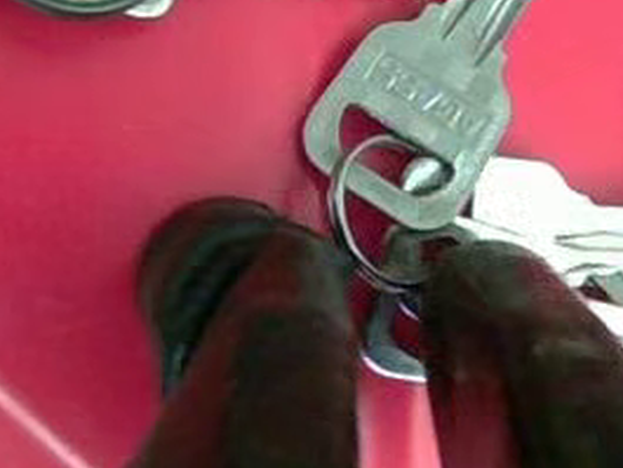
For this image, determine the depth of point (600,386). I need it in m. 0.07 meters.
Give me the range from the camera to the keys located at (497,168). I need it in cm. 11 centimeters.
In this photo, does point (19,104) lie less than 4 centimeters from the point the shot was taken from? No.
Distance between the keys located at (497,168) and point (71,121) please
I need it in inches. 2 inches.
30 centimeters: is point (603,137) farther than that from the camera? No.
